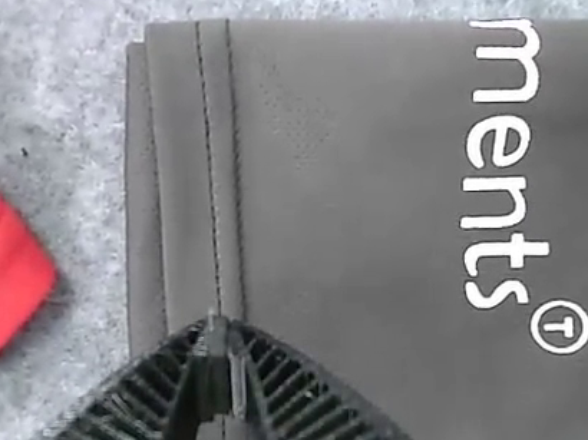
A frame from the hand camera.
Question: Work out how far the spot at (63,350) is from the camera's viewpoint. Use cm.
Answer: 15.3

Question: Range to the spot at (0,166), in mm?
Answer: 154

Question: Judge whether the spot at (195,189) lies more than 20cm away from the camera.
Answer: no

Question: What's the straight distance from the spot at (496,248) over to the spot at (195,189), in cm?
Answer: 6.9

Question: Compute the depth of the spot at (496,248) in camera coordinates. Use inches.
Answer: 5.8

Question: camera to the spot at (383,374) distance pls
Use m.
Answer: 0.144

